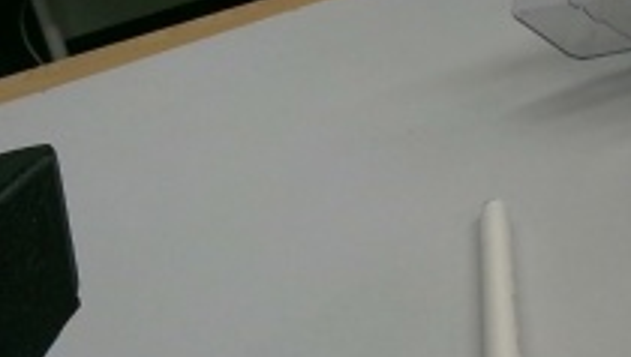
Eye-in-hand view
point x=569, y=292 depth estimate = 0.248 m
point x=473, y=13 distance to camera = 0.501 m
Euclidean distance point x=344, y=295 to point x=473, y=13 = 0.315 m
